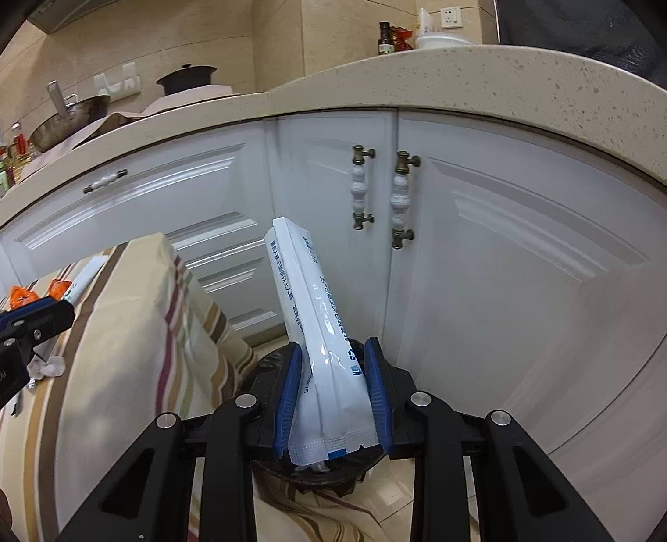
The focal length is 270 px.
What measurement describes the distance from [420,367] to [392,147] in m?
0.325

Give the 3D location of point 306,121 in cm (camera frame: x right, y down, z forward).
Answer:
(-5.2, -28.9, 46.0)

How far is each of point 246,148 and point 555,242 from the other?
0.621 meters

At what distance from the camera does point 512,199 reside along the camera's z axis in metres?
0.191

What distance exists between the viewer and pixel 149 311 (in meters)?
0.241

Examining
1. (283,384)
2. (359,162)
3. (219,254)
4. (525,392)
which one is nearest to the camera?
(283,384)

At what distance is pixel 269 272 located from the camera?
775 millimetres

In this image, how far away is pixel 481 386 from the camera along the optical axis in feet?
0.924

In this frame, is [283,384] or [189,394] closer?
[283,384]

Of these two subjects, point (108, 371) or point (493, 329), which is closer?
point (108, 371)

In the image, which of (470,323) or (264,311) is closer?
(470,323)

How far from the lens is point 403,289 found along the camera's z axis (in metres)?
0.379

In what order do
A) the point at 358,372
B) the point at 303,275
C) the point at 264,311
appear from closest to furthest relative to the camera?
the point at 358,372 → the point at 303,275 → the point at 264,311

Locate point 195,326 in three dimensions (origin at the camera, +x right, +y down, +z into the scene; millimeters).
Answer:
(-195, 77, 338)

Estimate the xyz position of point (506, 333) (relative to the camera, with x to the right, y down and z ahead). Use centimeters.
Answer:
(18.2, 6.3, 23.5)

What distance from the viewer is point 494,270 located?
23.3 centimetres

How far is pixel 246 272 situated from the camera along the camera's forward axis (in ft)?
2.404

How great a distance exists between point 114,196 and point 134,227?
94 millimetres

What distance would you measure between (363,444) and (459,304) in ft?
0.784

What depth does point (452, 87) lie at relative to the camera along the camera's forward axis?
16.9 centimetres

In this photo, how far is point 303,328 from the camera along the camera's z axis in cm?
11.8

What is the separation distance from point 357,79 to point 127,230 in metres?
0.577

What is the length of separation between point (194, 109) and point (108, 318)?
1.505 ft
